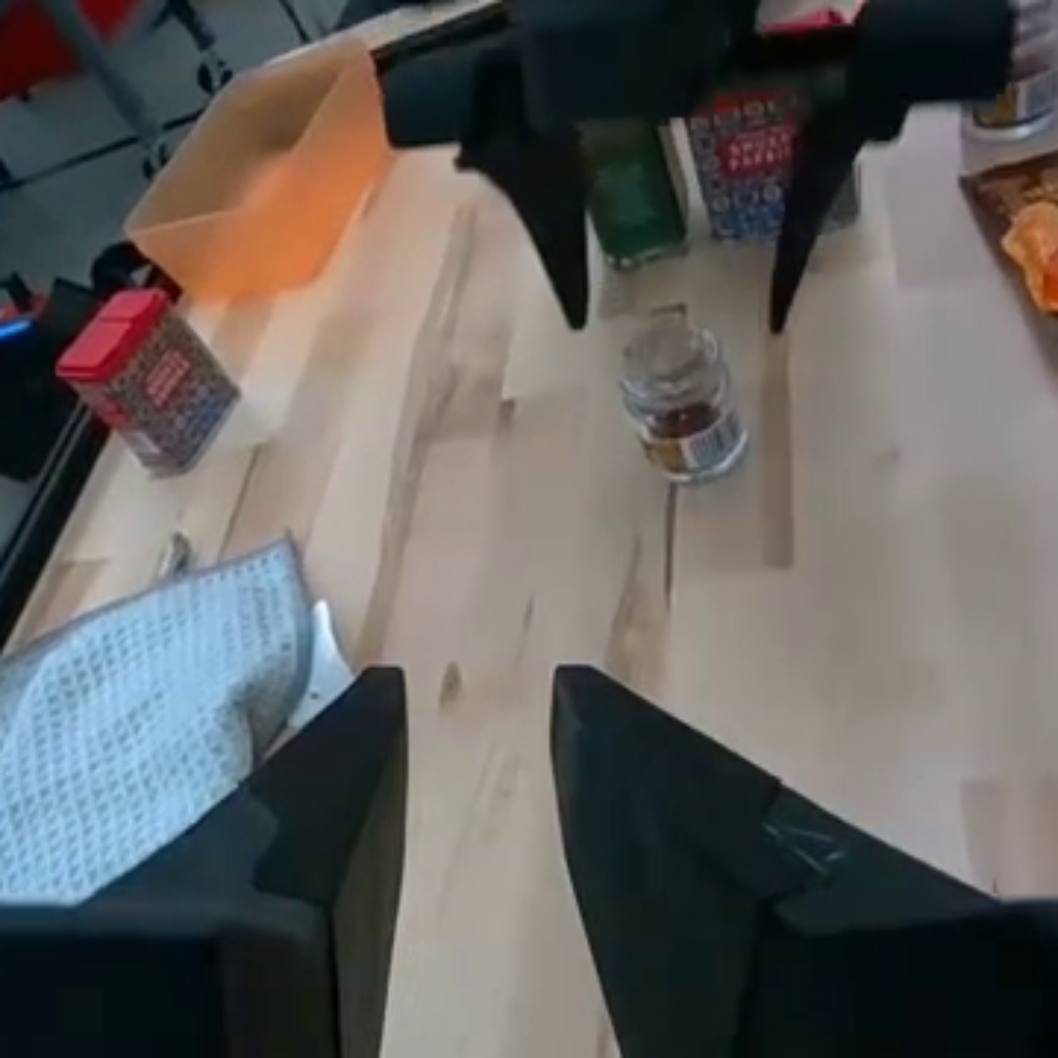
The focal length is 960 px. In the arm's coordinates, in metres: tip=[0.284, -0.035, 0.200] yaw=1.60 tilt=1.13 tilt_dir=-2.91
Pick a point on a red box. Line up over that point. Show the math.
Red box: at (753, 160)
Where the gripper would land: below the image
Offset right in the image ≈ 0.096 m
Offset up in the image ≈ 0.349 m
Image right, in the arm's axes = (cos(yaw), sin(yaw)) = (cos(1.60), sin(1.60)) = (-0.029, 1.000)
Image up, in the arm's axes = (-sin(yaw), cos(yaw)) = (-1.000, -0.029)
Move = offset right * image right + offset up * image up = 0.096 * (-0.029, 1.000) + 0.349 * (-1.000, -0.029) = (-0.352, 0.086) m
Goal = tip + move = (0.284, -0.035) + (-0.352, 0.086) = (-0.068, 0.051) m
Distance to move = sqrt((-0.352)^2 + 0.086^2) = 0.362 m
Already lined up (within 0.02 m)? 0.362 >= 0.02, so no
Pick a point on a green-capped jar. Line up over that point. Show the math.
Green-capped jar: at (636, 189)
Where the gripper would land: below the image
Offset right in the image ≈ 0.046 m
Offset up in the image ≈ 0.365 m
Image right, in the arm's axes = (cos(yaw), sin(yaw)) = (cos(1.60), sin(1.60)) = (-0.029, 1.000)
Image up, in the arm's axes = (-sin(yaw), cos(yaw)) = (-1.000, -0.029)
Move = offset right * image right + offset up * image up = 0.046 * (-0.029, 1.000) + 0.365 * (-1.000, -0.029) = (-0.366, 0.035) m
Goal = tip + move = (0.284, -0.035) + (-0.366, 0.035) = (-0.082, 0.000) m
Distance to move = sqrt((-0.366)^2 + 0.035^2) = 0.368 m
Already lined up (within 0.02 m)? 0.368 >= 0.02, so no
